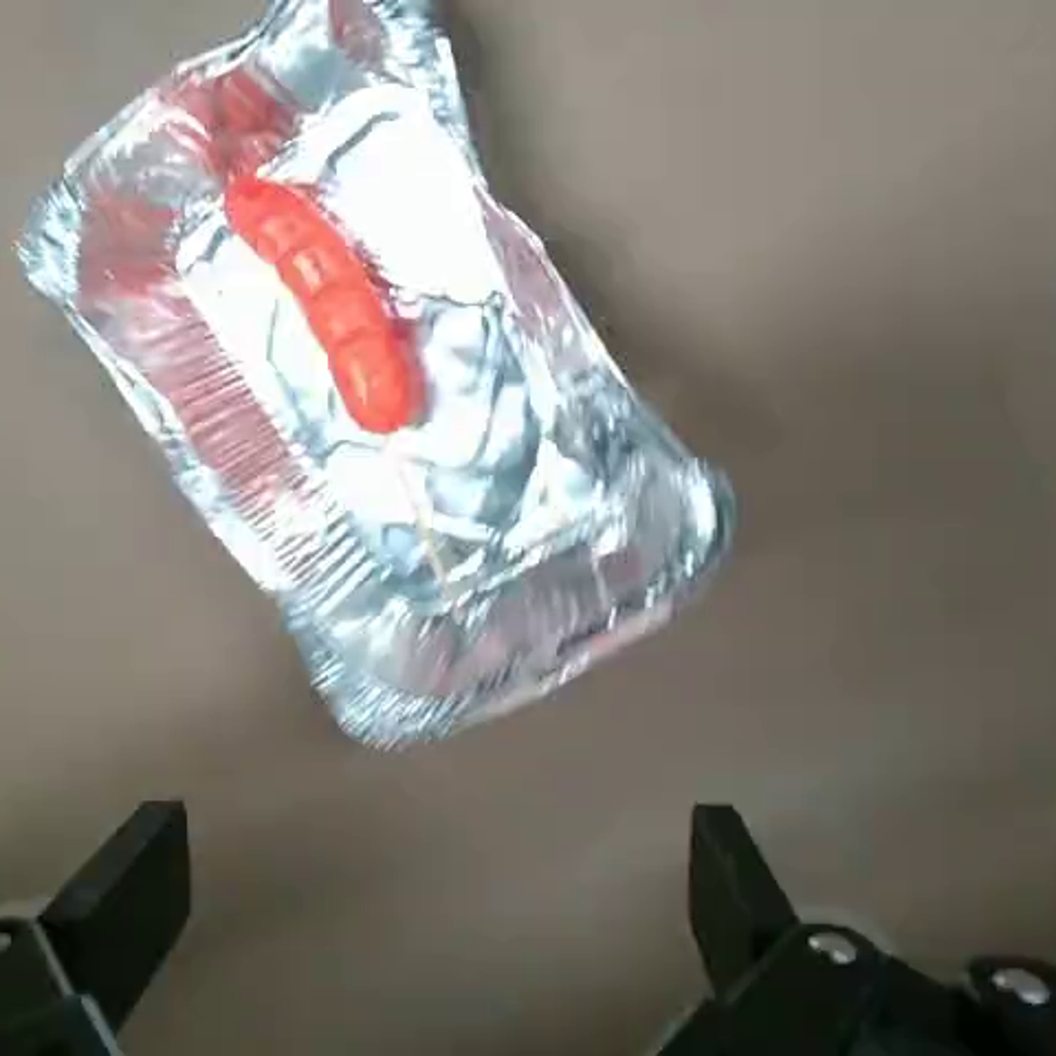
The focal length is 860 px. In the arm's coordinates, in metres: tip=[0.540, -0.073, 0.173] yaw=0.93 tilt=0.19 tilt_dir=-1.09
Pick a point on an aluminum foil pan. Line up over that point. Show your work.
Aluminum foil pan: at (509, 531)
Going straight down, the gripper lands at: (513, 539)
Offset right in the picture ≈ -0.001 m
Offset up in the picture ≈ 0.003 m
Picture right, in the arm's axes = (cos(yaw), sin(yaw)) = (cos(0.93), sin(0.93)) = (0.598, 0.802)
Picture up, in the arm's axes = (-sin(yaw), cos(yaw)) = (-0.802, 0.598)
Move = offset right × picture right + offset up × picture up = -0.001 × (0.598, 0.802) + 0.003 × (-0.802, 0.598) = (-0.003, 0.001) m
Goal = tip + move = (0.540, -0.073) + (-0.003, 0.001) = (0.537, -0.072) m
Length of the move = √((-0.003)² + 0.001²) = 0.003 m
Already lined up (within 0.02 m)? 0.003 < 0.02, so yes
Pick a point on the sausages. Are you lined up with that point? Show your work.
Sausages: at (322, 300)
Going straight down, the gripper lands at: (513, 539)
Offset right in the picture ≈ -0.067 m
Offset up in the picture ≈ 0.088 m
Picture right, in the arm's axes = (cos(yaw), sin(yaw)) = (cos(0.93), sin(0.93)) = (0.598, 0.802)
Picture up, in the arm's axes = (-sin(yaw), cos(yaw)) = (-0.802, 0.598)
Move = offset right × picture right + offset up × picture up = -0.067 × (0.598, 0.802) + 0.088 × (-0.802, 0.598) = (-0.111, -0.001) m
Goal = tip + move = (0.540, -0.073) + (-0.111, -0.001) = (0.429, -0.074) m
Length of the move = √((-0.111)² + (-0.001)²) = 0.111 m
Lined up (within 0.02 m)? 0.111 ≥ 0.02, so no
